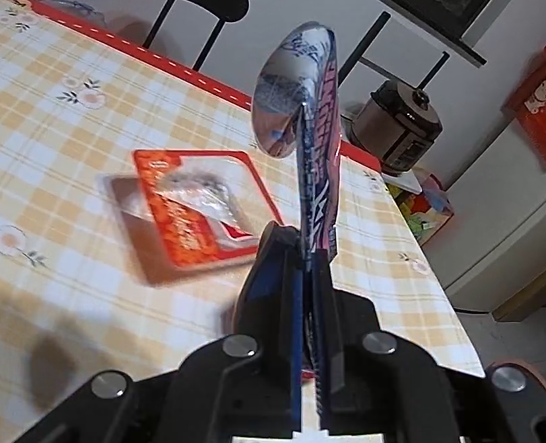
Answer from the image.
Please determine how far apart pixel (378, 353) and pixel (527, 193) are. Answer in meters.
1.76 meters
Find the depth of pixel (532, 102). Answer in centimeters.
151 centimeters
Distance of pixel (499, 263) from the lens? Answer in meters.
1.61 meters
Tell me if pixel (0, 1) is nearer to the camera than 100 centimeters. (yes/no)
yes
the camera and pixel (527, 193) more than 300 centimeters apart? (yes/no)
no
